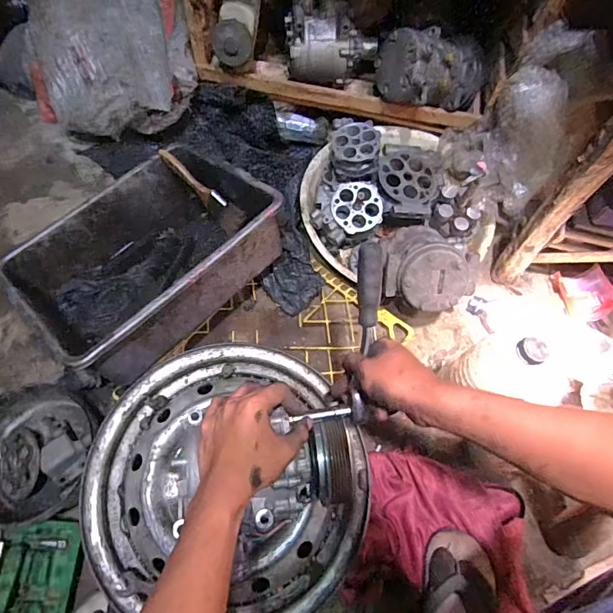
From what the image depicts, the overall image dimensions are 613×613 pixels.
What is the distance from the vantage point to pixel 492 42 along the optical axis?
0.76 m

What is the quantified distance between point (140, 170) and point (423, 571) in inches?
31.10

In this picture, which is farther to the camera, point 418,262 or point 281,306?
point 281,306

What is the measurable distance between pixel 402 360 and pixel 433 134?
63.8 centimetres

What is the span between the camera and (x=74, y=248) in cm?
76.1

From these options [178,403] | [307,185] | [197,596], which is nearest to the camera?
[197,596]

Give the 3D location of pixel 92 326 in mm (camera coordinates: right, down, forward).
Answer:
(-363, 34, 742)

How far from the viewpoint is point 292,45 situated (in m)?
0.79

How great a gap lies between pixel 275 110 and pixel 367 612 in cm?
87.0

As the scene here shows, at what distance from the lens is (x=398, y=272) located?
2.239ft

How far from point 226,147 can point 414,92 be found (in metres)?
0.38

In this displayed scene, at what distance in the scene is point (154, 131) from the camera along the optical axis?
2.855 ft

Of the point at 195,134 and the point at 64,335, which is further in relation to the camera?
the point at 195,134

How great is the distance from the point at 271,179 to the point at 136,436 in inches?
21.83

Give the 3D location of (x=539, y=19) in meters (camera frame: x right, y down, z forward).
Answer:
(0.348, -0.430, 0.657)

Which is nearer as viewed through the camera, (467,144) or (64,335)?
(64,335)

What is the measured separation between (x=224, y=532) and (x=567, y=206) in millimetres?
612

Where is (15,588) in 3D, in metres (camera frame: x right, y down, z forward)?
(-0.394, 0.382, 0.595)

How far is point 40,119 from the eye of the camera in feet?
3.01

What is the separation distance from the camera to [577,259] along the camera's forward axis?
0.77m

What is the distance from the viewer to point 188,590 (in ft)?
1.06

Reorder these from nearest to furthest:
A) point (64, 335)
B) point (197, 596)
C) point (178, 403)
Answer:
point (197, 596)
point (178, 403)
point (64, 335)

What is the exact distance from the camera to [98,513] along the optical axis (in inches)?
21.53
